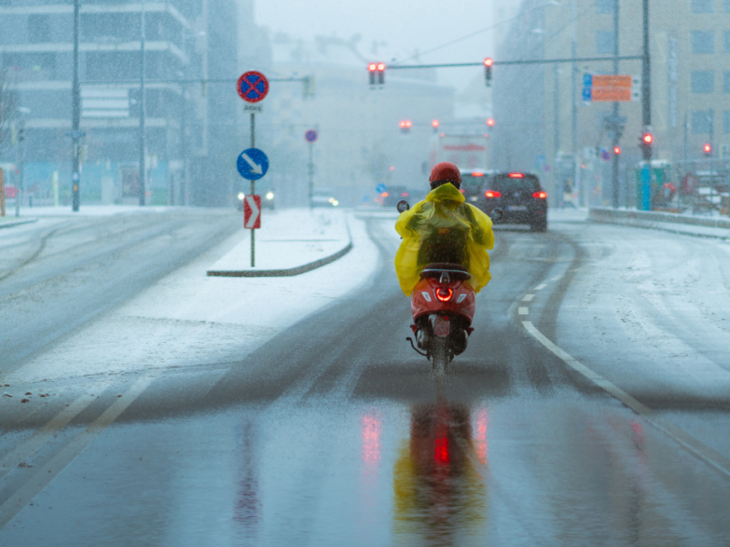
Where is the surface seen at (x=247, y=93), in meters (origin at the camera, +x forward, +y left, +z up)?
(20.07, 1.84, 2.82)

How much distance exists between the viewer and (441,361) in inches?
375

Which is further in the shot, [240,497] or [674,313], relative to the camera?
[674,313]

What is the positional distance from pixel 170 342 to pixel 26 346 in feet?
4.22

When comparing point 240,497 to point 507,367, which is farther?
point 507,367

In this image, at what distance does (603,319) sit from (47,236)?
20269mm

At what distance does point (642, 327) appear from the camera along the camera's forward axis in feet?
43.8

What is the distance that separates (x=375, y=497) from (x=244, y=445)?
1.42 metres

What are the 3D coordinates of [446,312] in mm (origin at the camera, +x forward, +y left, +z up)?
(9382, -594, -287)

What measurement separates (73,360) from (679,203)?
31.4m

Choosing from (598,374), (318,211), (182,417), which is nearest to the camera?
(182,417)

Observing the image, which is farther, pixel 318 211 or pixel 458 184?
pixel 318 211

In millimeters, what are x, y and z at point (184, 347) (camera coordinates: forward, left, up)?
(11667, 1638, -667)

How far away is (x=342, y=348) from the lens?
11425mm

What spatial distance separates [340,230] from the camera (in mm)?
33550

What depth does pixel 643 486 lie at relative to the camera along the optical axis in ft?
19.1

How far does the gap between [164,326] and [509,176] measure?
77.4 ft

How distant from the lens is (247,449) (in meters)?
6.77

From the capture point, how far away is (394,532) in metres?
5.02

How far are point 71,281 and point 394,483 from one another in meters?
13.9

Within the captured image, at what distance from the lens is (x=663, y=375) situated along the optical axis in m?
9.70

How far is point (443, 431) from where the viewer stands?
24.0ft

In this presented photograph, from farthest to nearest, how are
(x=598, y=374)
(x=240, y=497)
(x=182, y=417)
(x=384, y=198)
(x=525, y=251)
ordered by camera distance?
1. (x=384, y=198)
2. (x=525, y=251)
3. (x=598, y=374)
4. (x=182, y=417)
5. (x=240, y=497)
